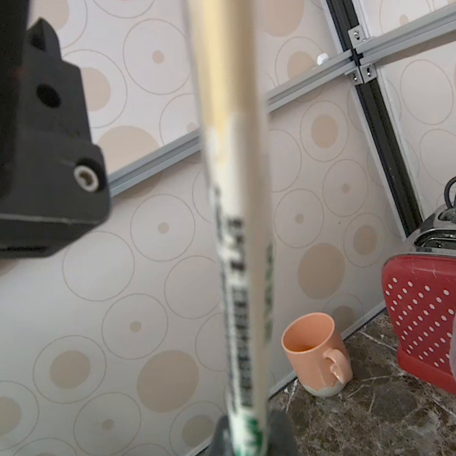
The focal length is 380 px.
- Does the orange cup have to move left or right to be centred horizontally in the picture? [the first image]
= left
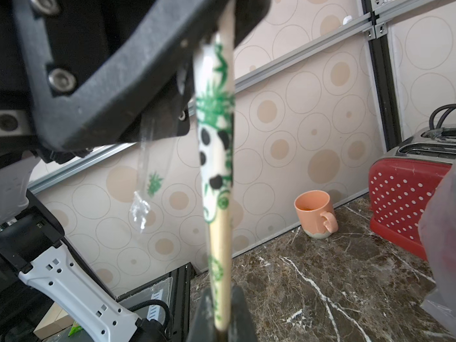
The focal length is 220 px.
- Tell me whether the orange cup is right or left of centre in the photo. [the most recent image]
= right
